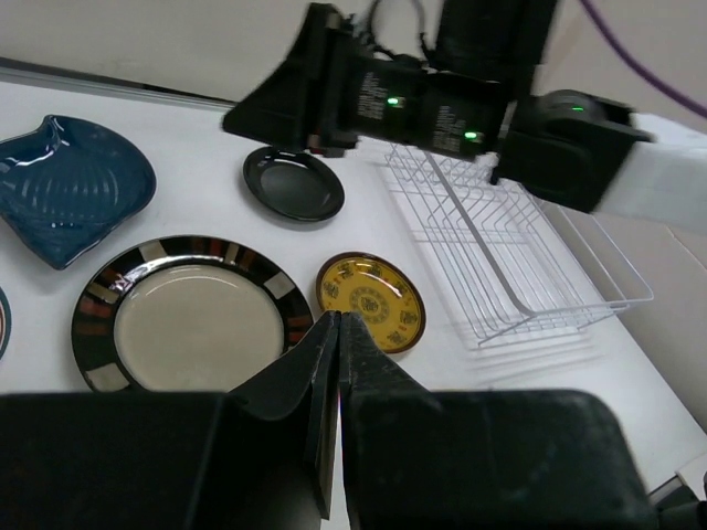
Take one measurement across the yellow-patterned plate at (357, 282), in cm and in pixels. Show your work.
Actual size ≈ 15.0 cm
Edges: (324, 264), (422, 331)
Size in the image = √((422 - 324)² + (331 - 264)²) = 119 px
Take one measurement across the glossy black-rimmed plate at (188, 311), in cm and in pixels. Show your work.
Actual size ≈ 22.2 cm
Edges: (73, 314), (310, 312)
Size in the image = √((310 - 73)² + (314 - 312)²) = 237 px
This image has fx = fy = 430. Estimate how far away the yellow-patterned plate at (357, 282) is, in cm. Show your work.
Distance = focal length × actual size / size in the image = 430 × 15.0 / 119 = 54.2 cm
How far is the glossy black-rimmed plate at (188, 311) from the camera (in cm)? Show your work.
Distance = focal length × actual size / size in the image = 430 × 22.2 / 237 = 40.3 cm
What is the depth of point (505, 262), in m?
0.749
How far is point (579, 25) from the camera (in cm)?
86.3
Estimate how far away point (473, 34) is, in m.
0.253
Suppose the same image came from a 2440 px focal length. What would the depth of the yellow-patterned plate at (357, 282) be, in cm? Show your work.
Distance = focal length × actual size / size in the image = 2440 × 15.0 / 119 = 307.6 cm
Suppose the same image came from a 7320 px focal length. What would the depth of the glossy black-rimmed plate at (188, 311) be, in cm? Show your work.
Distance = focal length × actual size / size in the image = 7320 × 22.2 / 237 = 685.7 cm
